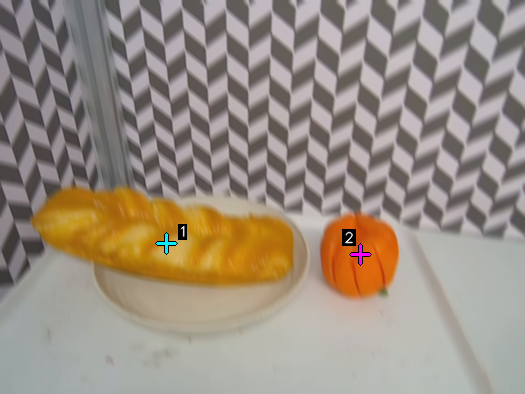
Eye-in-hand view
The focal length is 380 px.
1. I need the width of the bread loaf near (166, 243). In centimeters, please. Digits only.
7.5
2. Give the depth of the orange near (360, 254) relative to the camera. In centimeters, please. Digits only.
32.4
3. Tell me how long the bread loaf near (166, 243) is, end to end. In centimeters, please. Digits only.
23.0
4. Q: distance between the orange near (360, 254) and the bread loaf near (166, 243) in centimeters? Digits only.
16.6
